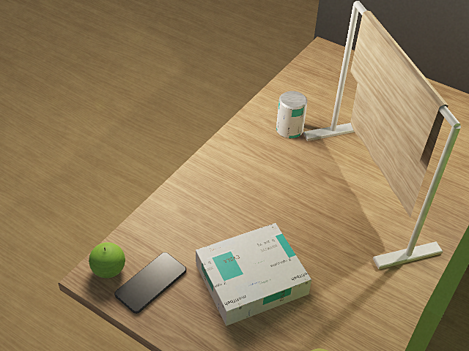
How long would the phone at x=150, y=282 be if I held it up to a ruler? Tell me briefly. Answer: Approximately 15cm.
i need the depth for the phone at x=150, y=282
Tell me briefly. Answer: Approximately 134cm.
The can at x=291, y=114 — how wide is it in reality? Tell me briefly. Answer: Around 7cm, I'd say.
